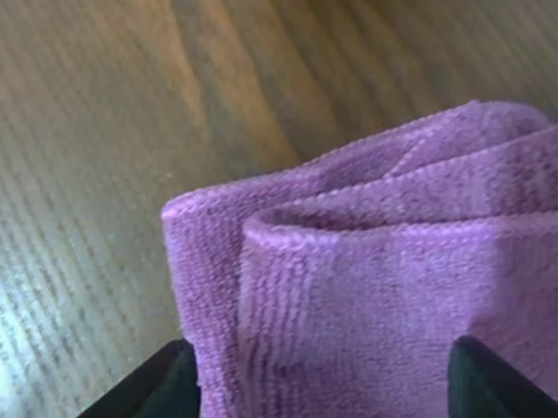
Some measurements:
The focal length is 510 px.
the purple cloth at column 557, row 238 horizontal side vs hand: right
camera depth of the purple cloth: 12cm
